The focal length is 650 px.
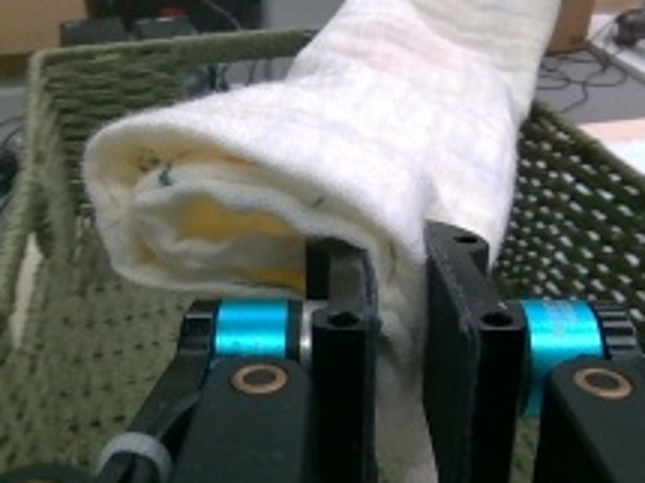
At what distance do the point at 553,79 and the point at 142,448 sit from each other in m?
2.604

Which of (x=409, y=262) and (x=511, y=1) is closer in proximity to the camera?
(x=409, y=262)

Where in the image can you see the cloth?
[397,112]

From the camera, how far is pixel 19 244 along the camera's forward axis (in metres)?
0.248

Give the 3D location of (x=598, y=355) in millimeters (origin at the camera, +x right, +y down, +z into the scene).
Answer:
(34, 14, 79)

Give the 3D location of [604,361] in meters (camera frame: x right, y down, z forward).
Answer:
(0.032, 0.013, 0.073)

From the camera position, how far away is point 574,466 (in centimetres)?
6.3

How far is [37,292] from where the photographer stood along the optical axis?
0.280 meters

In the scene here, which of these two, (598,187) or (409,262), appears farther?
(598,187)

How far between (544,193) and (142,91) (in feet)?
0.836

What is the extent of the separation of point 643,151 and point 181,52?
391mm

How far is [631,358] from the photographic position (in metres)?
0.077

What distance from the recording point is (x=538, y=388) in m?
0.080

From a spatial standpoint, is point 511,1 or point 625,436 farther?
point 511,1

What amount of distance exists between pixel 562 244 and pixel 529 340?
0.262m

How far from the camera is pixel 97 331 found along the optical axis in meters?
0.361

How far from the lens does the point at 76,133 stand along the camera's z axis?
0.417 metres

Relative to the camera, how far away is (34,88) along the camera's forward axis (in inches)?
13.99
